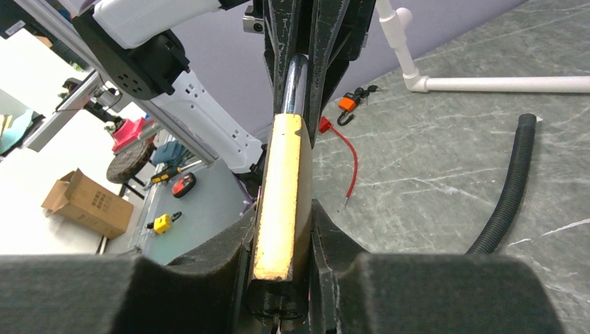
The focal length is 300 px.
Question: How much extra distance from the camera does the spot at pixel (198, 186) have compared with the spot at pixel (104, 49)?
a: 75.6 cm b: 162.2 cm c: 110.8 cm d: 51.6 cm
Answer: d

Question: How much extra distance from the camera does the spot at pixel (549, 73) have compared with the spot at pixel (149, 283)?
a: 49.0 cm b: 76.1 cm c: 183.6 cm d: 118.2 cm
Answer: a

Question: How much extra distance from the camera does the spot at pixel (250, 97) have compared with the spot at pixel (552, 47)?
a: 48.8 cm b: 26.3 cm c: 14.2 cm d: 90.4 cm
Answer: b

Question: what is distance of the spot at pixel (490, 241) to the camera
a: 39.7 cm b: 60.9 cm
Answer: a

